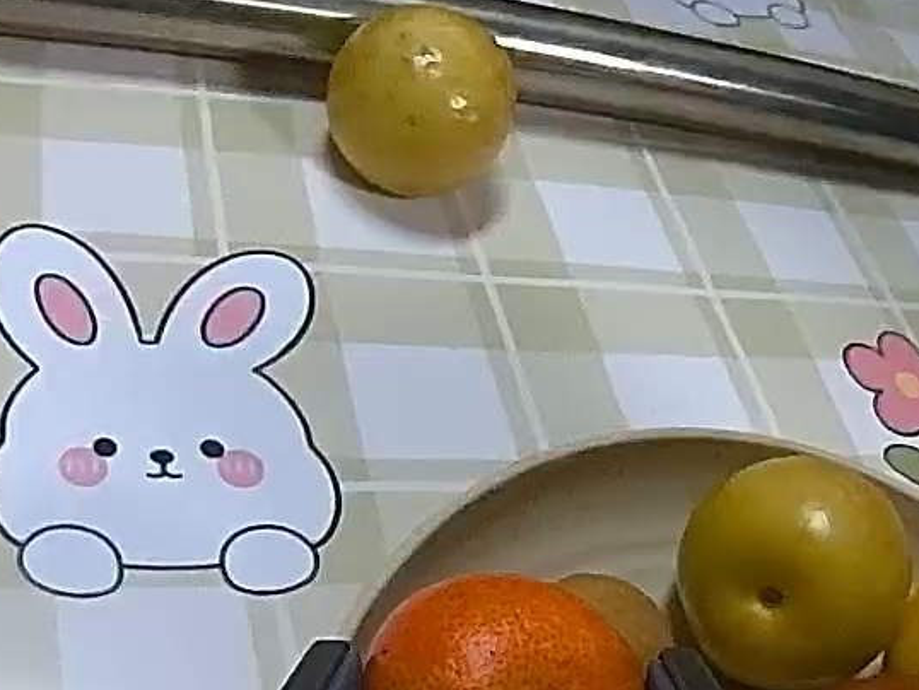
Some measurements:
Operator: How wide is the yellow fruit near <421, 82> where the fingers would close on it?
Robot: 4.6 centimeters
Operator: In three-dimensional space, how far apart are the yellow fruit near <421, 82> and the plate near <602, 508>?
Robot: 11.4 centimeters
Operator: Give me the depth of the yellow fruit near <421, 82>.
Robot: 30.2 centimeters
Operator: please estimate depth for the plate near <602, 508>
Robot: 25.5 centimeters
